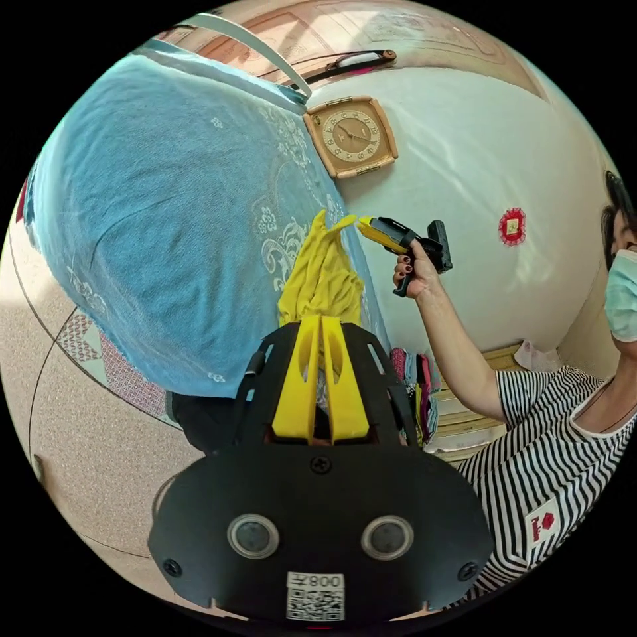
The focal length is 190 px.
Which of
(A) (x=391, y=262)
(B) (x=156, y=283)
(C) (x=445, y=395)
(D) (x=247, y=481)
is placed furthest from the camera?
(C) (x=445, y=395)

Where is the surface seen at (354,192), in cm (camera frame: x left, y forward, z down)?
(-22.5, 102.8, -85.7)

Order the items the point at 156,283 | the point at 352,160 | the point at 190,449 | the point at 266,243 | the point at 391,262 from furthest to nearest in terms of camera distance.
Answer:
the point at 391,262 > the point at 352,160 > the point at 190,449 > the point at 266,243 > the point at 156,283

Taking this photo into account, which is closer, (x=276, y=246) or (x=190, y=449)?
(x=276, y=246)

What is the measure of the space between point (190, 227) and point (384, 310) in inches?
70.05

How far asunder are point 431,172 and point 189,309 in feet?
4.67

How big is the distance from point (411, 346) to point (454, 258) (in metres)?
1.19

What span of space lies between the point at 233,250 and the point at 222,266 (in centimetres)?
3.3

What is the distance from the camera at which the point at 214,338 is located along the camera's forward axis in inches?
7.73

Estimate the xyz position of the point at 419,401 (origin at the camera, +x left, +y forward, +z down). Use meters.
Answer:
(-0.711, 1.152, 0.558)

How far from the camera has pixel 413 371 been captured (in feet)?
5.84

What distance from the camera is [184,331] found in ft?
0.56

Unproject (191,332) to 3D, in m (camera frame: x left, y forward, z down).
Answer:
(0.142, 0.176, 0.010)

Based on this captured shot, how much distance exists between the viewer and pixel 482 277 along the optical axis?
1268 mm

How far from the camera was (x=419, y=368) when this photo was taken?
187.2cm

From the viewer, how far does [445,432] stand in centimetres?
169.1

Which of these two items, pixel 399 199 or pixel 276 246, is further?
pixel 399 199

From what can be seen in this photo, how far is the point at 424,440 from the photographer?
0.98 metres

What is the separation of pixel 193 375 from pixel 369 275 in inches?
54.06

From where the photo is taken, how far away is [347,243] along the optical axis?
906 millimetres

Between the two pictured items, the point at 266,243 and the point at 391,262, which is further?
the point at 391,262

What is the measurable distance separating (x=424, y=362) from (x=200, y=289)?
2229 mm

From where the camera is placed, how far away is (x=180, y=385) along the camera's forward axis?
0.899 ft
